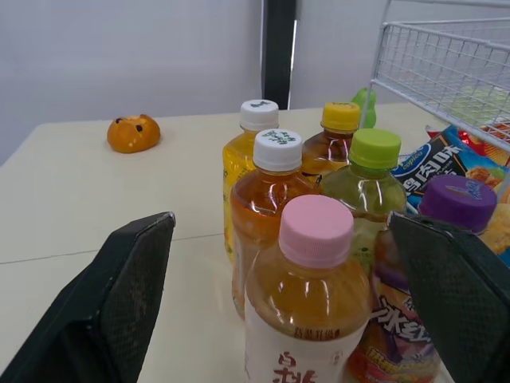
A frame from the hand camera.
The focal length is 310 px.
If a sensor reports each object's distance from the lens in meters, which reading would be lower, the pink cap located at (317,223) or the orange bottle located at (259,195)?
the pink cap
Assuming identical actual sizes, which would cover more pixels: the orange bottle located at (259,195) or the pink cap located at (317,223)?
the pink cap
